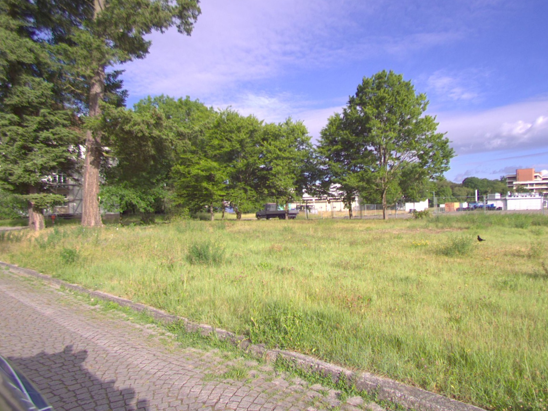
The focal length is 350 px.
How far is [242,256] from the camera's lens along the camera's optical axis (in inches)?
382

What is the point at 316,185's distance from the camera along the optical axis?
3212 cm

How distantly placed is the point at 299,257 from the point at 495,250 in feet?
19.6

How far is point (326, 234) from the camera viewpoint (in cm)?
1636

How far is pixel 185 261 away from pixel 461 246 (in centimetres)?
747

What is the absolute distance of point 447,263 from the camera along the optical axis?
8.43 metres

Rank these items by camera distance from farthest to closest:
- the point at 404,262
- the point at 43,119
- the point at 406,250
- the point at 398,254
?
the point at 43,119 → the point at 406,250 → the point at 398,254 → the point at 404,262

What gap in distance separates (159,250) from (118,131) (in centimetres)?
1021

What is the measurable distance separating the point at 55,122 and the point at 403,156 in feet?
73.8

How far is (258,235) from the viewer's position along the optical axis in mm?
15875

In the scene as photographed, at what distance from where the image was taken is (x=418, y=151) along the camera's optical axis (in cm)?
2754

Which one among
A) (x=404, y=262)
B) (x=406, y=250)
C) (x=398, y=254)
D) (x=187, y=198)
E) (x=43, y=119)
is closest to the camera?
(x=404, y=262)

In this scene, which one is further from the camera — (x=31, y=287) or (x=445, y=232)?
(x=445, y=232)

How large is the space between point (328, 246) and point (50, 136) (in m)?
17.0

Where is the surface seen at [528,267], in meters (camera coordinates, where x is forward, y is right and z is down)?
(7.46, 5.66, 1.34)

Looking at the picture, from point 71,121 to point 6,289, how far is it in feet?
65.5

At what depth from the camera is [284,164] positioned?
3146cm

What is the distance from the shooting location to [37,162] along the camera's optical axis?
19.6m

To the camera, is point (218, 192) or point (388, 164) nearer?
point (388, 164)

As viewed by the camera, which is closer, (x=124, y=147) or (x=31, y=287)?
(x=31, y=287)

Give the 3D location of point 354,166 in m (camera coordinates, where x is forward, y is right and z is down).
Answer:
(28.90, 6.80, -3.19)

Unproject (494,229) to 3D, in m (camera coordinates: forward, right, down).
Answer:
(16.67, 10.93, 1.14)

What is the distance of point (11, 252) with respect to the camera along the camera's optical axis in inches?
492
